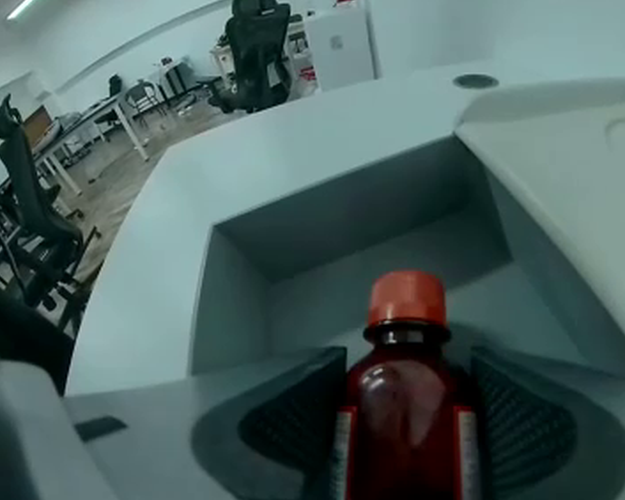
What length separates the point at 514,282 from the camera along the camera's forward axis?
100mm

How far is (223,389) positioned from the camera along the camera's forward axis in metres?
0.067

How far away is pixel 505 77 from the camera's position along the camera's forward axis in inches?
10.31

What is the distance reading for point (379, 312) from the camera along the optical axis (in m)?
0.092

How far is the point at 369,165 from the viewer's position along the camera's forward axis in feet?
0.365

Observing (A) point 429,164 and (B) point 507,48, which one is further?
(B) point 507,48

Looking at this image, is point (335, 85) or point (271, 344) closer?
point (271, 344)

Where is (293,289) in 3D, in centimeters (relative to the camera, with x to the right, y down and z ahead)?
(-1.1, 2.2, 15.4)

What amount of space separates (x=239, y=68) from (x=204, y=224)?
1736 mm

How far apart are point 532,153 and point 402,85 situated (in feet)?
1.067

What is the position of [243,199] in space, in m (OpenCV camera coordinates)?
(-0.062, -0.043, 0.244)

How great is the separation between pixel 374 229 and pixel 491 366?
0.293 feet

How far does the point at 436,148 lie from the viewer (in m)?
0.106

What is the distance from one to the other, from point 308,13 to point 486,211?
4.432ft

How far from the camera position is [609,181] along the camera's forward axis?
5.0 centimetres

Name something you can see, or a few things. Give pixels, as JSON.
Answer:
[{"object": "small dark-red bottle", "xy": [397, 477]}]

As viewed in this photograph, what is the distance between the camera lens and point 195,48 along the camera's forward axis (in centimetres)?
382.2

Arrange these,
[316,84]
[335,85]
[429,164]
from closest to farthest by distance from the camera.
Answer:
[429,164], [335,85], [316,84]
